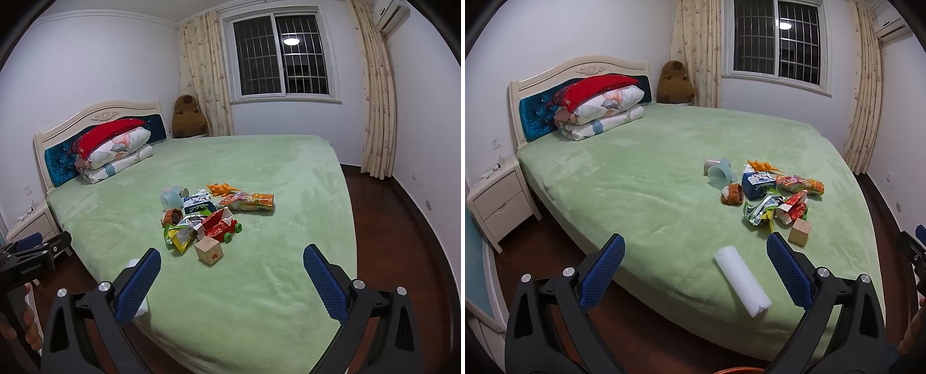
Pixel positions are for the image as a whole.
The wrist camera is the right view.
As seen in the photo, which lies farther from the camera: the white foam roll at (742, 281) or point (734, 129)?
point (734, 129)
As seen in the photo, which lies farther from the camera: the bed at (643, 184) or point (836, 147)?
point (836, 147)
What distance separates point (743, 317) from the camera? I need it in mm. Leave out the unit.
204
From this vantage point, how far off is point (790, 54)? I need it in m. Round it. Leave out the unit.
1.70
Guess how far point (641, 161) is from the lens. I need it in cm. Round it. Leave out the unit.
61
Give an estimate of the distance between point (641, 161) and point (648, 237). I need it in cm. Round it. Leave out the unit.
37
